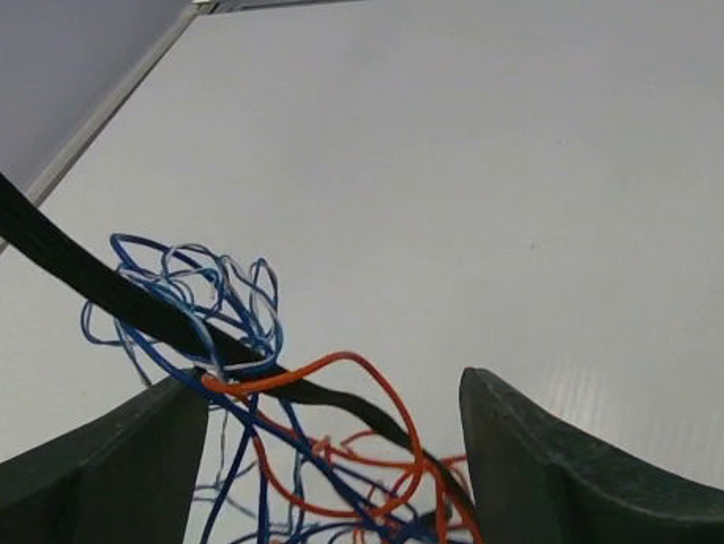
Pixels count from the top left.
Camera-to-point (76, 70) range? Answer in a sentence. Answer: I'd say 646 mm.
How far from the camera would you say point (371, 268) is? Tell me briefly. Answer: About 402 mm.
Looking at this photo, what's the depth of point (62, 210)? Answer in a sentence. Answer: That's 562 mm.
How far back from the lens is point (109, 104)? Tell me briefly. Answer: 668 mm from the camera.
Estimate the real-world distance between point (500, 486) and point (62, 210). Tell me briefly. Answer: Somewhere around 552 mm.
